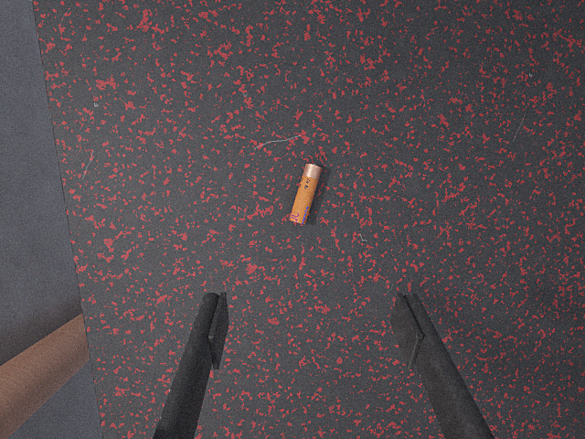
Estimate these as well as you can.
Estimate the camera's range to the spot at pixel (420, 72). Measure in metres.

approximately 0.271 m

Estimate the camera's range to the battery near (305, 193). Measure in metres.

approximately 0.255 m

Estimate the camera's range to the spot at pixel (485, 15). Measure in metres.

approximately 0.272 m

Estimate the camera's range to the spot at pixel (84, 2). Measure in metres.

approximately 0.241 m

